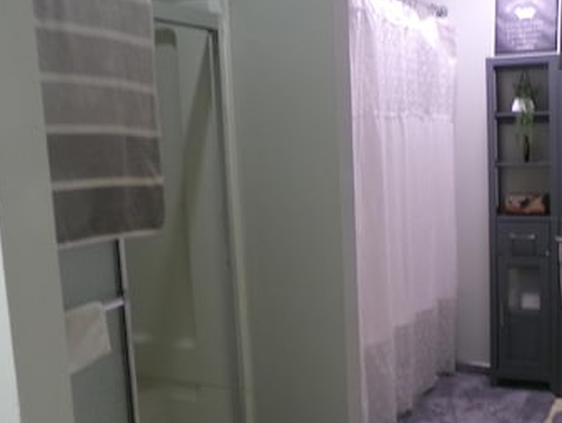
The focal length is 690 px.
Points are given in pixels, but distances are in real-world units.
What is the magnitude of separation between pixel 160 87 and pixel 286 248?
28.9 inches

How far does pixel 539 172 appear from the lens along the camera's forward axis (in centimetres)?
359

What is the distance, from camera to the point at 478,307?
3839 mm

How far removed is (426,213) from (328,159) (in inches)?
47.5

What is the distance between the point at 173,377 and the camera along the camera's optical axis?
2.61 meters

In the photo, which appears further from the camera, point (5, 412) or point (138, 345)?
point (138, 345)

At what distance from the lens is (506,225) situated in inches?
138

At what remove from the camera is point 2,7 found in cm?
135

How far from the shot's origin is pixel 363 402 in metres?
2.84

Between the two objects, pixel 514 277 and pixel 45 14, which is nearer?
pixel 45 14

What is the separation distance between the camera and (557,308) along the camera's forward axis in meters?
3.40

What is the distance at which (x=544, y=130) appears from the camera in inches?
139

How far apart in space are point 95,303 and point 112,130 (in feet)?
1.57

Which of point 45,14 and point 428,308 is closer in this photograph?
point 45,14

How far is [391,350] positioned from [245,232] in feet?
3.07

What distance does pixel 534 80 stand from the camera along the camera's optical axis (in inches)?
139

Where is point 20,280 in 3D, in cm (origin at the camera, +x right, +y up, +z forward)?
(-49, -13, 139)

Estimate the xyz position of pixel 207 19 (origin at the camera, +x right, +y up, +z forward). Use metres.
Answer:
(-0.25, 0.66, 2.48)

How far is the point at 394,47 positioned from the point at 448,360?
180 centimetres

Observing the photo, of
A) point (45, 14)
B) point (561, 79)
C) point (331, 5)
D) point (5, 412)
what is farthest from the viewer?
point (561, 79)

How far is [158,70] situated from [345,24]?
2.24 ft

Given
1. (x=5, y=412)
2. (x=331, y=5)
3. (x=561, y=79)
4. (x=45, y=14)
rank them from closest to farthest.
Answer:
(x=5, y=412) < (x=45, y=14) < (x=331, y=5) < (x=561, y=79)

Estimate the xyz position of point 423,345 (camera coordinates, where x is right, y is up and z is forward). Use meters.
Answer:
(0.74, -0.70, 3.51)
